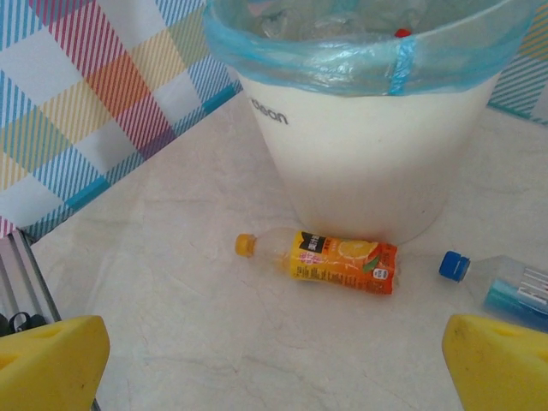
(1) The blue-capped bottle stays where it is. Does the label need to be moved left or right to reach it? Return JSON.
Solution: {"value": "right"}
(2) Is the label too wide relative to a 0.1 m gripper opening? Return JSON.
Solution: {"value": false}
